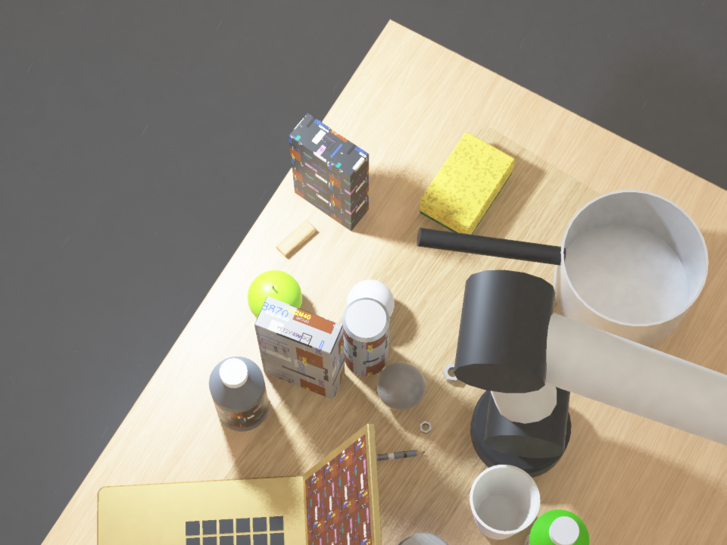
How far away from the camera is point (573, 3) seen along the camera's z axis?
2.770m

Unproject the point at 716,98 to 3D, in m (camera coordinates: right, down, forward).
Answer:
(0.631, -0.310, 2.700)

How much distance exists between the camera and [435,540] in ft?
5.338

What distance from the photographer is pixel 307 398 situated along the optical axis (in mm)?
1782

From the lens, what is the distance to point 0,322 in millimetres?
2547

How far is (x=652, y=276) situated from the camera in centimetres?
183.3

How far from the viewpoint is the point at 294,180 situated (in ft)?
6.043

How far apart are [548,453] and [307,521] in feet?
0.931

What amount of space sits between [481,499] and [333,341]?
26.9 centimetres

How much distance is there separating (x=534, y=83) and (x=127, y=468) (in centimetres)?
125.4

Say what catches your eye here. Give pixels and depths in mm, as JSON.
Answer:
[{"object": "block", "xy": [295, 238], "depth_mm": 1845}, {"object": "can", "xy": [366, 336], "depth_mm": 1668}]

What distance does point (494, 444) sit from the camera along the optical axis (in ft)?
5.437

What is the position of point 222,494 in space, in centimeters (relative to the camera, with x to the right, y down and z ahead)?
(-16.1, 25.4, 172.8)

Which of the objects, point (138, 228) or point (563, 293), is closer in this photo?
point (563, 293)

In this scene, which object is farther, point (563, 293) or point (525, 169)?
point (525, 169)

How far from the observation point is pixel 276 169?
8.694 ft

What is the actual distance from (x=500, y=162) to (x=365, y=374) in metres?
0.311
